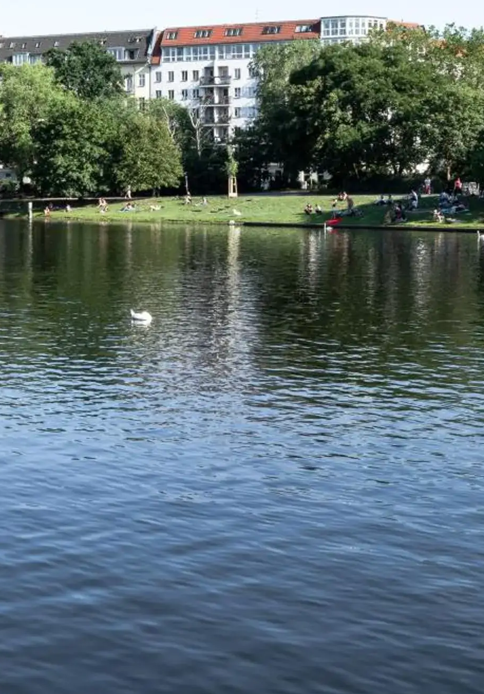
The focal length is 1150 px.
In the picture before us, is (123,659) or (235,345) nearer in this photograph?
(123,659)

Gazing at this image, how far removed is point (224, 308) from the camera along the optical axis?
52.6 meters

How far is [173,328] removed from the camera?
46208 mm

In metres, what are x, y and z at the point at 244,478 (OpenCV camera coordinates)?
(0.04, 2.70, 24.31)

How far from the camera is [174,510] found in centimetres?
2189

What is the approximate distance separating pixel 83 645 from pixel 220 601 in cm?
247

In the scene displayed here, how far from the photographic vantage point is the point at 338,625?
54.5ft

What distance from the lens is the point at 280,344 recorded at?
1677 inches

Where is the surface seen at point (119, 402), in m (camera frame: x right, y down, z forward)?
(-3.38, 1.51, 31.82)

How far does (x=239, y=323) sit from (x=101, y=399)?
16.3 m

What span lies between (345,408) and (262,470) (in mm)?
6896

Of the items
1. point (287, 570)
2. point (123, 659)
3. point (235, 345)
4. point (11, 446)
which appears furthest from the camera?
point (235, 345)

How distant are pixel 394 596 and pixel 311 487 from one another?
6076mm

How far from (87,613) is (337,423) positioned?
1368 cm

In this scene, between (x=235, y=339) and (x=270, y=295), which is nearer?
(x=235, y=339)

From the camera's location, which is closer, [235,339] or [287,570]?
[287,570]

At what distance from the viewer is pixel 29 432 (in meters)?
28.0

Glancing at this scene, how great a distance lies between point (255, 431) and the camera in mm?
28642

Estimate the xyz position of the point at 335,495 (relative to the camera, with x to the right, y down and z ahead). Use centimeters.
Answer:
(182, 289, 2311)

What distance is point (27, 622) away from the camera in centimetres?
1642

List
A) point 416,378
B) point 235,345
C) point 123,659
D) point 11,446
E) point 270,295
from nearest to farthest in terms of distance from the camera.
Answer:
point 123,659, point 11,446, point 416,378, point 235,345, point 270,295

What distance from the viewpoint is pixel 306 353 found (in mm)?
40391

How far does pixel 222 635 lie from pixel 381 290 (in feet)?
147
